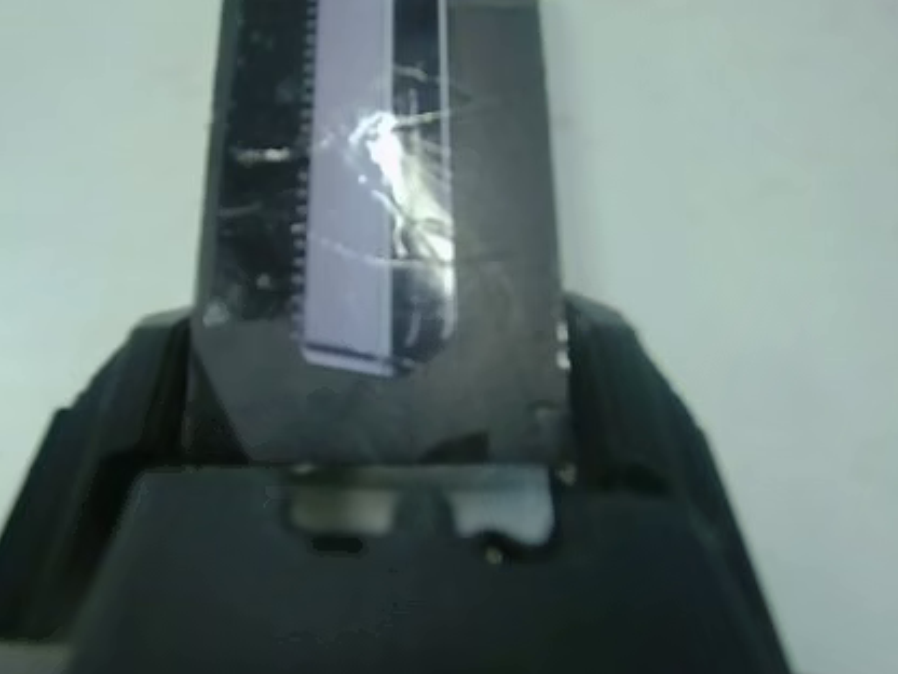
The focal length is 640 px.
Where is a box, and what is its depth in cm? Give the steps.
Location: (378, 299)
Endpoints: (210, 159), (549, 159)
Size in the image = 549 - 210 = 339 px
True size: about 5.4 cm
Depth = focal length * true size / size in the image = 640 * 5.4 / 339 = 10.2 cm
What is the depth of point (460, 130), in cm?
10.0
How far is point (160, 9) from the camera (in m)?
0.137
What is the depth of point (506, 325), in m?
0.092
